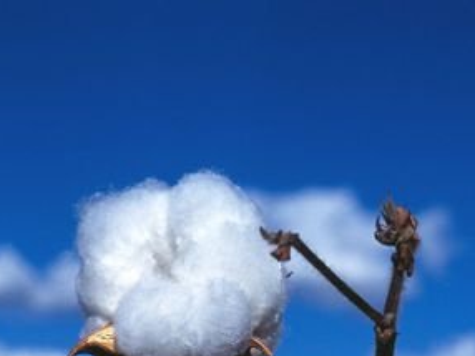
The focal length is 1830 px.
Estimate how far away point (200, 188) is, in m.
0.59
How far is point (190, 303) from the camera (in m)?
0.56
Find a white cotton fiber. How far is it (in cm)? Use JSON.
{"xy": [180, 275], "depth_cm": 58.0}
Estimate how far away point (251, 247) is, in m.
0.57
